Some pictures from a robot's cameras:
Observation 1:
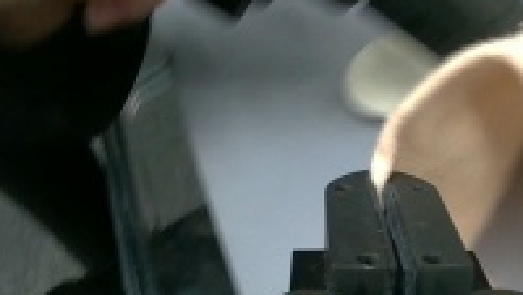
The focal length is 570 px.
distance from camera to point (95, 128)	21.2cm
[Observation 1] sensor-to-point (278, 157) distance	18.0cm
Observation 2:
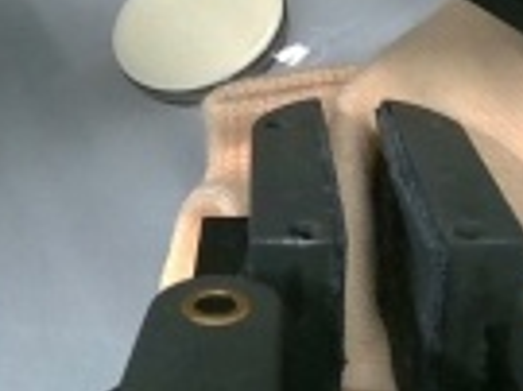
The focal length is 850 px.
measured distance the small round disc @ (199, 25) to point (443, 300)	11.3cm
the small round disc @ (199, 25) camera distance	16.4cm
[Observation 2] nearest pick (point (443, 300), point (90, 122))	point (443, 300)
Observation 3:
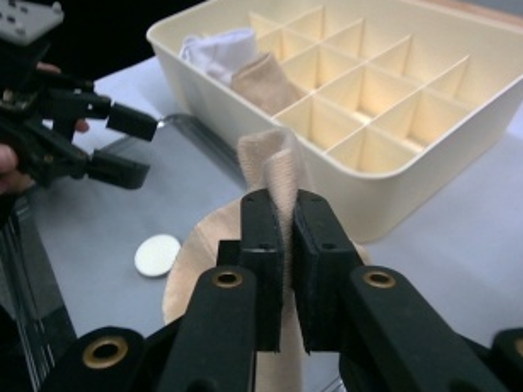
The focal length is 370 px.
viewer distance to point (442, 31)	32.1cm
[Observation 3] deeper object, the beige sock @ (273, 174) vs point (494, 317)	point (494, 317)
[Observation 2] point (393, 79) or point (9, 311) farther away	point (9, 311)
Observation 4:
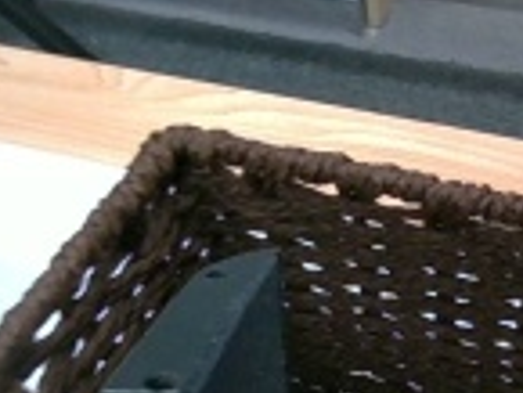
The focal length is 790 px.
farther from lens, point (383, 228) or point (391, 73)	point (391, 73)
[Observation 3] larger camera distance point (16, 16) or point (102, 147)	point (102, 147)
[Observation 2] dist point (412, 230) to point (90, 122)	10.8cm
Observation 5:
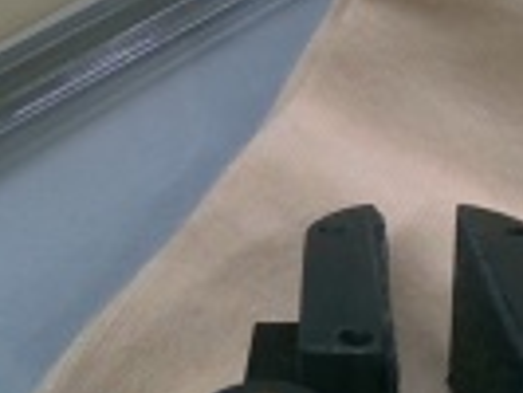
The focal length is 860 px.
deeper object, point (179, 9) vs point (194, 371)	point (179, 9)
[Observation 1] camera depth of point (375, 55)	18.3cm
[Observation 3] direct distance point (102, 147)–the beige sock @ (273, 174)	31.0cm
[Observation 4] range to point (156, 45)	162.9cm
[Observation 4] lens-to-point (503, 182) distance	38.5cm
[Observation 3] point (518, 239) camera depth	24.9cm
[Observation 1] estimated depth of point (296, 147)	18.0cm
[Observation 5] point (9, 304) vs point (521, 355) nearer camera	point (521, 355)
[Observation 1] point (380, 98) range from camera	17.1cm
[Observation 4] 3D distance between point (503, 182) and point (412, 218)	19.7cm
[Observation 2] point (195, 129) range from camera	15.7cm
